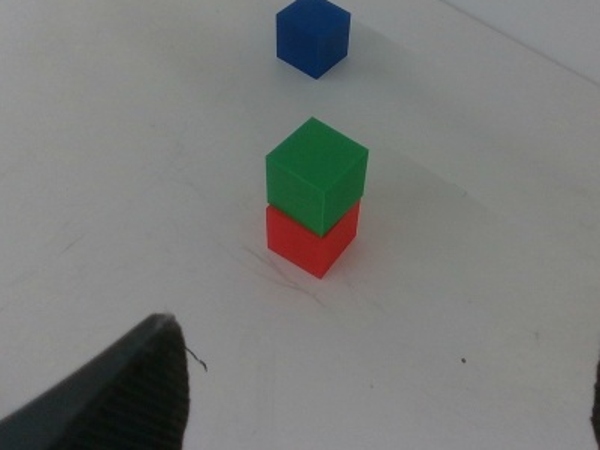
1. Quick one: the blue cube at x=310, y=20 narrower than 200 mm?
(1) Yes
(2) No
1
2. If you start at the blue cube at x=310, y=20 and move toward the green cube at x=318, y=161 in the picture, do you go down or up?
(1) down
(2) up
1
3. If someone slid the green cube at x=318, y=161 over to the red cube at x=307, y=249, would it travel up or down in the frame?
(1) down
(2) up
1
